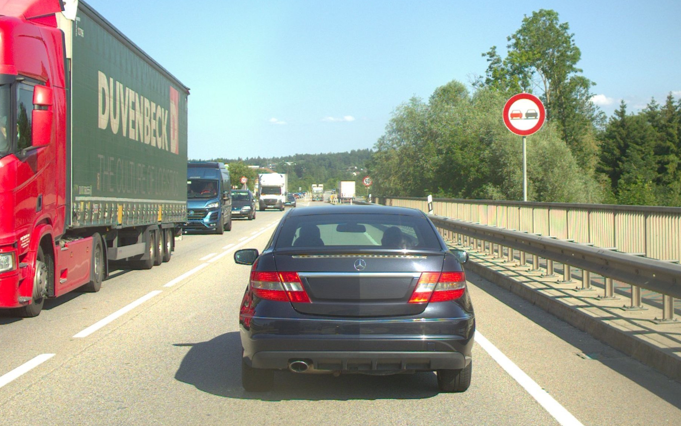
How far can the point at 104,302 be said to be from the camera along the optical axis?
56.4 ft

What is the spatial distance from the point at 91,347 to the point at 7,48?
12.9ft

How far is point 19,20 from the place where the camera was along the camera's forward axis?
15.3 meters

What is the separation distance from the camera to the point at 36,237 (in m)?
14.5

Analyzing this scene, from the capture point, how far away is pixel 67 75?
15961 millimetres

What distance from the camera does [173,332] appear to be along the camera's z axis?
13557 millimetres

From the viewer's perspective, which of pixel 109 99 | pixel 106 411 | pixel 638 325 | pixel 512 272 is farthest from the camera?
pixel 512 272

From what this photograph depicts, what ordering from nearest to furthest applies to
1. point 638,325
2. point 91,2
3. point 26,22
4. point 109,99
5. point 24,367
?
point 24,367
point 638,325
point 26,22
point 91,2
point 109,99

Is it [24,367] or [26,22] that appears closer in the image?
[24,367]

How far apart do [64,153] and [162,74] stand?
845cm

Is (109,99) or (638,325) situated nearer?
(638,325)

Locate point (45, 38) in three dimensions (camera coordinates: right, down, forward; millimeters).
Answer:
(-3519, -2072, 15183)

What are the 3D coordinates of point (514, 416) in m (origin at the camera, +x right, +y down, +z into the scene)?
(1.17, 1.35, 8.54)

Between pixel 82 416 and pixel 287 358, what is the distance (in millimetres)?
1563

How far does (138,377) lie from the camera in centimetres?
1042

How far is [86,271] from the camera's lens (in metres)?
17.2

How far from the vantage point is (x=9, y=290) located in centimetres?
1416

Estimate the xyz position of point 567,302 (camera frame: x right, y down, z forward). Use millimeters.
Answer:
(2752, 1070, 15418)

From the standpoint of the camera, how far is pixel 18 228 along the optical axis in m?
14.2

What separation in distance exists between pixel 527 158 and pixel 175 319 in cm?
6421

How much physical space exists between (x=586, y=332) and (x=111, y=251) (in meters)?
8.46

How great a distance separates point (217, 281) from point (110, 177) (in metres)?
3.24

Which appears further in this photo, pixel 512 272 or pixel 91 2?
pixel 512 272
